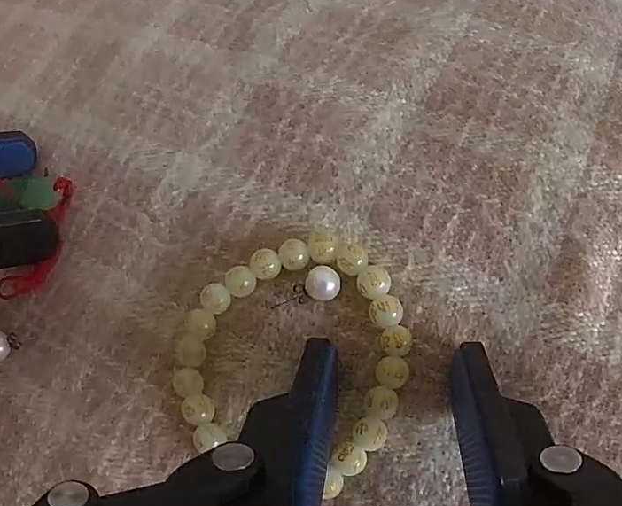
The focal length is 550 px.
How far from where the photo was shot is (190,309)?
0.137m

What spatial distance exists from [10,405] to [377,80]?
0.472ft

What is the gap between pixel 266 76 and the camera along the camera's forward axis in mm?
161

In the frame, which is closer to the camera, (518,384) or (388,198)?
(518,384)

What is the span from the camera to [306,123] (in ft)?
0.495

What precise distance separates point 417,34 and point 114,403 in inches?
5.43

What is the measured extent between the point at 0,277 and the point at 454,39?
0.526ft

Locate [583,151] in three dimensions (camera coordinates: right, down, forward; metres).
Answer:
(0.073, -0.027, 0.131)

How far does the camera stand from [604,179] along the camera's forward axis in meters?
0.128

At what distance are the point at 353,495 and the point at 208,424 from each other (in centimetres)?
3.7

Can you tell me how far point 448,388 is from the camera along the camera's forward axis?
0.383 feet

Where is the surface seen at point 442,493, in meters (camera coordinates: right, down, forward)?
(0.027, 0.053, 0.109)

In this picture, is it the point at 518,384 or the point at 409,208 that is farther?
the point at 409,208

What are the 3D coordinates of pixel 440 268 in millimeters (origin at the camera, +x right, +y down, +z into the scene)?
(31, 4, 128)

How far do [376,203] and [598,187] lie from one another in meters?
0.059

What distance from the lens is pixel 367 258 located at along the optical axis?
13.1 centimetres

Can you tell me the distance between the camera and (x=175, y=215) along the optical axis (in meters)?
0.148

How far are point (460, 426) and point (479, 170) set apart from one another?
6.7 centimetres

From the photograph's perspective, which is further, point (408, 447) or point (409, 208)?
point (409, 208)

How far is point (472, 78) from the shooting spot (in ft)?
0.484

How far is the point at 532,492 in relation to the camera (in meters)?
0.070
